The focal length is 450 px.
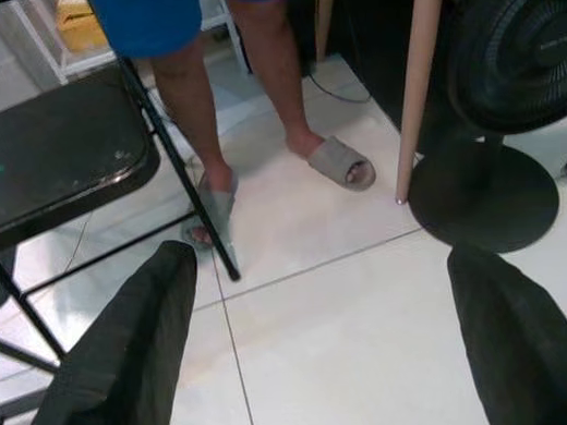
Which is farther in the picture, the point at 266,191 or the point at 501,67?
the point at 266,191

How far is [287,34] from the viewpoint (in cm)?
84.4

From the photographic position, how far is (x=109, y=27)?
0.672 meters

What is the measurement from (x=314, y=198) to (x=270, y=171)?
148mm

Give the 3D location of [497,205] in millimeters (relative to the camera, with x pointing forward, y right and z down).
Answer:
(936, 466, -15)

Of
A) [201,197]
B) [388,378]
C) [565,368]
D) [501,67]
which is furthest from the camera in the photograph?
[201,197]

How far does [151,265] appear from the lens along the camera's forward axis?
0.300 ft

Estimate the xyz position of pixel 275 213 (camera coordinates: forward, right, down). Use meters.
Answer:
(1.055, -0.020, 0.002)

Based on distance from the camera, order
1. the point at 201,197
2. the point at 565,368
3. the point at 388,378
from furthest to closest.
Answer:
the point at 201,197 → the point at 388,378 → the point at 565,368

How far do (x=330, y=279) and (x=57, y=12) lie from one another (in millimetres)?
1012

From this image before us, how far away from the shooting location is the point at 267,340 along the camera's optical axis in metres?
0.894

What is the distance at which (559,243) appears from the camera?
0.898m

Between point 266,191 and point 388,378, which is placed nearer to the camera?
point 388,378

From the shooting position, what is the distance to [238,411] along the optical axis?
822 mm

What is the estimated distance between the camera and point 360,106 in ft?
3.945

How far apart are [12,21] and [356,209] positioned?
3.157 ft

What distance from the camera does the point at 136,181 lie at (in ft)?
2.241

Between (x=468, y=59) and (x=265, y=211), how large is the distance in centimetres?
58.1

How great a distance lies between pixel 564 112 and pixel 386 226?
41.6 cm

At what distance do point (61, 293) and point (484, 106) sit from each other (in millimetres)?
961

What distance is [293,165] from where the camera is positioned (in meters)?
1.133

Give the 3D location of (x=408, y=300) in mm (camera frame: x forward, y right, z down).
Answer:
(901, 259, 182)

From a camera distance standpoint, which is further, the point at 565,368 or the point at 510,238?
the point at 510,238
